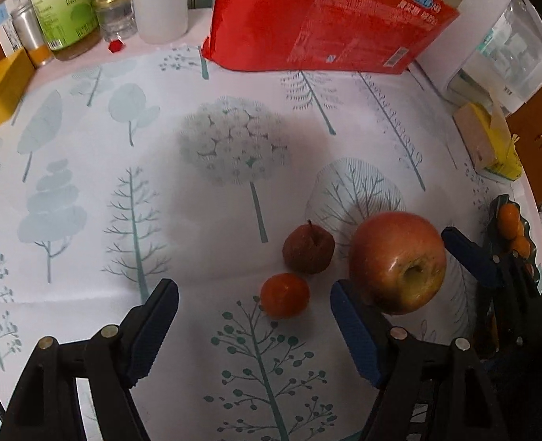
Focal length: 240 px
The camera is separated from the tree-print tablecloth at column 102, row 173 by 14.7cm.
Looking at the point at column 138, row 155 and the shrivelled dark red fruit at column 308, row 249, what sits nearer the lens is the shrivelled dark red fruit at column 308, row 249.
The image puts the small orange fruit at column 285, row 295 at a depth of 12.3cm.
